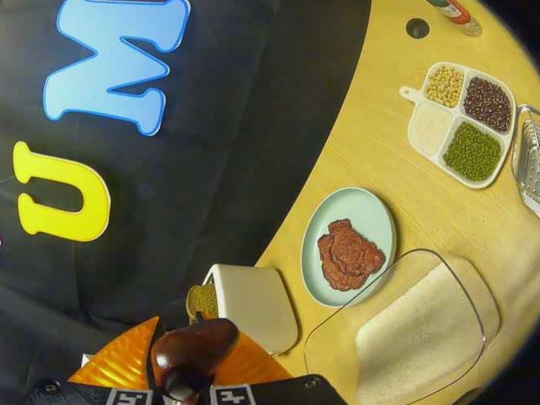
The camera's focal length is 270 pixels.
Find the distance between the wooden spoon near (193, 352) and the light green plate near (365, 219). Use centimetres. Leave out the unit.
40.1

Any idea how far pixel (191, 363) is from pixel (224, 192) in centimetres? Leave out the unit.
55.4

How far off is the wooden spoon near (193, 352) from whoever took this picture in centimetres? Leave out the unit.
8.1

